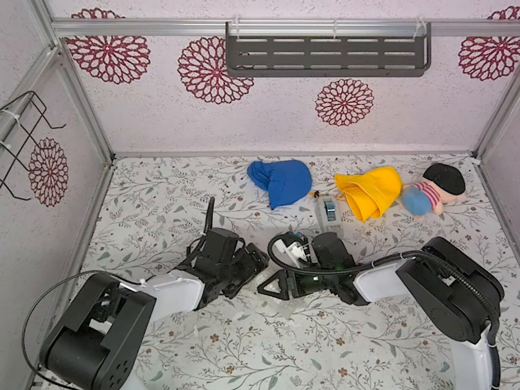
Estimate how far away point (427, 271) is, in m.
0.564
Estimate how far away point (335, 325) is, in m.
0.895
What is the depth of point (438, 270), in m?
0.606
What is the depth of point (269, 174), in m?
1.142
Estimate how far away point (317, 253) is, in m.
0.814
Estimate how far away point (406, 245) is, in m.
1.035
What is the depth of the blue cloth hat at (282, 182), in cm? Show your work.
Edge pixels: (274, 161), (290, 203)
True span ≈ 13.2 cm
Span in pixels = √((290 - 274)² + (203 - 161)²) = 45 px
Focal length ≈ 390 px
Depth = focal length · true span / span in pixels = 390 · 13.2 / 45 = 114.4 cm
